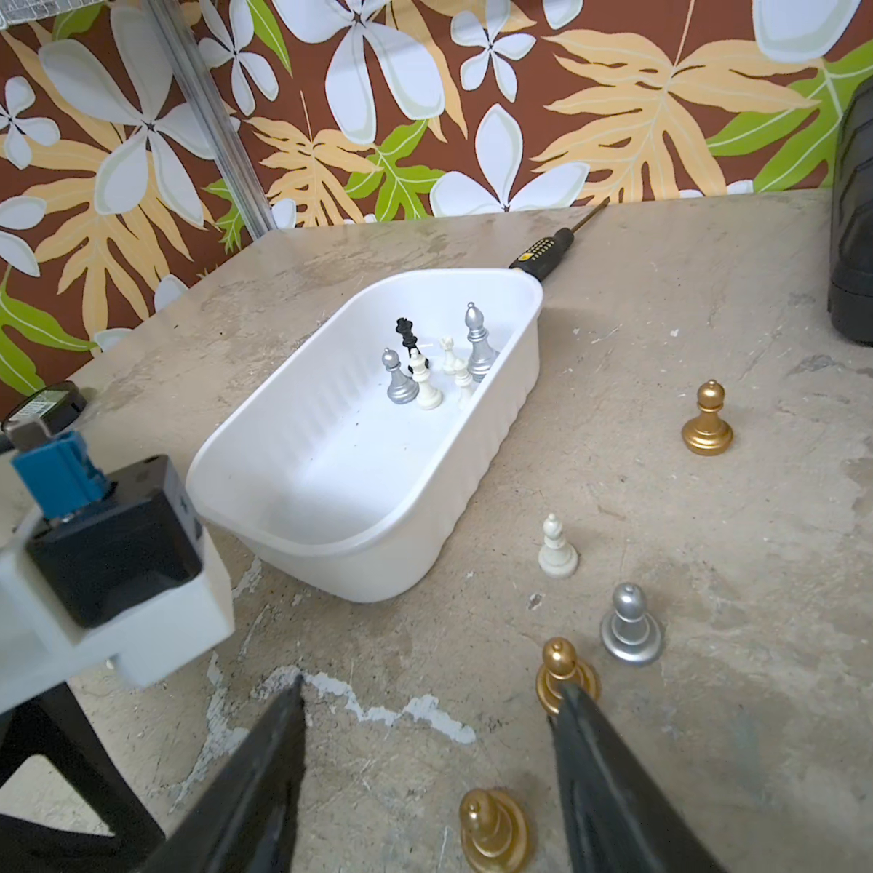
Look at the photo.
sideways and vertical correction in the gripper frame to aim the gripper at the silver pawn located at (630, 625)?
right: 8.4 cm / down: 7.1 cm

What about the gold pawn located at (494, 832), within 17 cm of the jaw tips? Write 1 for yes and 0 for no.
1

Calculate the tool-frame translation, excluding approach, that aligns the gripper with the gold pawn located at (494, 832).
right: 2.2 cm / down: 10.0 cm

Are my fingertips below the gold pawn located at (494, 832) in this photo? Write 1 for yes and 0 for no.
0

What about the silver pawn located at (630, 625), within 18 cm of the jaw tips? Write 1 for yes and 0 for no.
1

